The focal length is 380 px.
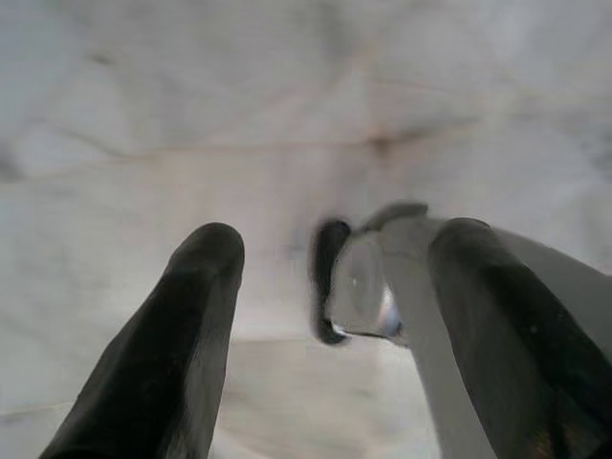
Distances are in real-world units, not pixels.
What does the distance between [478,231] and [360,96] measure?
21.47 inches

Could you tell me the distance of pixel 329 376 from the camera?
640mm

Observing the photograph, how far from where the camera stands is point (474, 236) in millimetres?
92

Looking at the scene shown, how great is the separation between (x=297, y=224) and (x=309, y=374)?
251 millimetres

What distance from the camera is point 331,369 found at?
638 mm

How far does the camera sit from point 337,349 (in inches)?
24.98

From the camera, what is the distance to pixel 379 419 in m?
0.65

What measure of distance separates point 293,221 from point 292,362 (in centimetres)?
23.5

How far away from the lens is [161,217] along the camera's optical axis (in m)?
0.61

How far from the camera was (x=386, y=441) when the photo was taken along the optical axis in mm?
654

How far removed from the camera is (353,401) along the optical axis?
2.123 feet

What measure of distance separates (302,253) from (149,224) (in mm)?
248

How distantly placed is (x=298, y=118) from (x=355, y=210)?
0.17 metres

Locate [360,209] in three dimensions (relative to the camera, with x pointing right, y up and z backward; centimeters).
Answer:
(8.7, 3.6, -61.5)

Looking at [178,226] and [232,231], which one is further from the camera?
[178,226]

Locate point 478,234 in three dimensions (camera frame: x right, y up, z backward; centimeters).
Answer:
(4.2, -0.1, -9.3)

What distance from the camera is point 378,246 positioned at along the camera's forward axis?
269mm

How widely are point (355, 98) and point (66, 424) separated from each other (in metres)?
0.60

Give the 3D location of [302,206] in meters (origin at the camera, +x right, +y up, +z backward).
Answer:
(-0.007, 0.042, -0.610)

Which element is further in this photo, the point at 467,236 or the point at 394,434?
the point at 394,434
